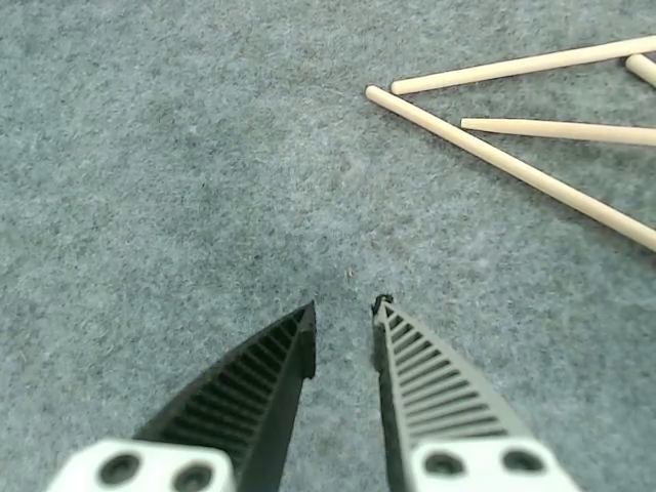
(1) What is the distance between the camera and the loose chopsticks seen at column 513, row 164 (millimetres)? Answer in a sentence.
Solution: In camera coordinates, the loose chopsticks seen at column 513, row 164 has a depth of 166 mm.
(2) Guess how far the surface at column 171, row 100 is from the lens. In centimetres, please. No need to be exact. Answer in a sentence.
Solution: The surface at column 171, row 100 lies at roughly 22 cm from the camera.
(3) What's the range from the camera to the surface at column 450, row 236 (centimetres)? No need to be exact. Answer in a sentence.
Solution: In camera coordinates, the surface at column 450, row 236 has a depth of 17 cm.
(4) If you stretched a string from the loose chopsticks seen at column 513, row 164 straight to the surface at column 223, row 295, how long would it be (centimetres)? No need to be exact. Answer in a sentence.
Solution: The segment joining the loose chopsticks seen at column 513, row 164 and the surface at column 223, row 295 has a length of 12 cm.
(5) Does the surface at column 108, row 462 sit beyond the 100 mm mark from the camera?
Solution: No
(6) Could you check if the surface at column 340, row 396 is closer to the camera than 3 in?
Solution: No
